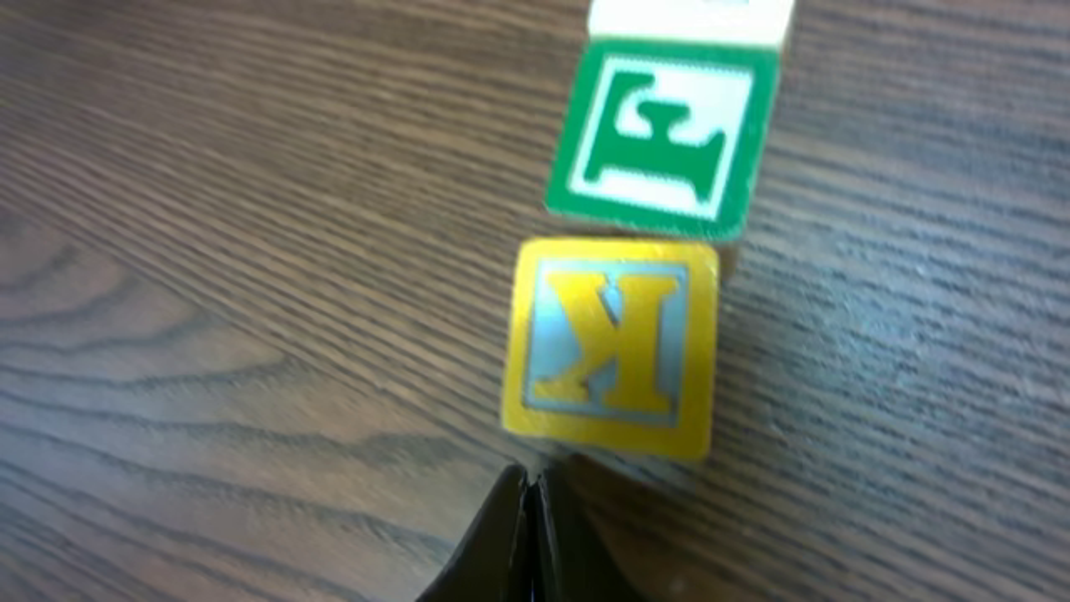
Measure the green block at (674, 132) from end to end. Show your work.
True span ≈ 2.9 cm
Endpoints: (569, 113), (761, 149)
Span in the image = √((761 - 569)² + (149 - 113)²) = 195 px
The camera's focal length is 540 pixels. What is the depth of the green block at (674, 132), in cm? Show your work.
Distance from the camera = focal length · true span / span in the image = 540 · 2.9 / 195 = 8.0 cm
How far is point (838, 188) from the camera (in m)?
0.098
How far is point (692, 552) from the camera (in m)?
0.097
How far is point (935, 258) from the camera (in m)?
0.092
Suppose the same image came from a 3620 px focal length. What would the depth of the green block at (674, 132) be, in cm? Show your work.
Distance from the camera = focal length · true span / span in the image = 3620 · 2.9 / 195 = 53.8 cm
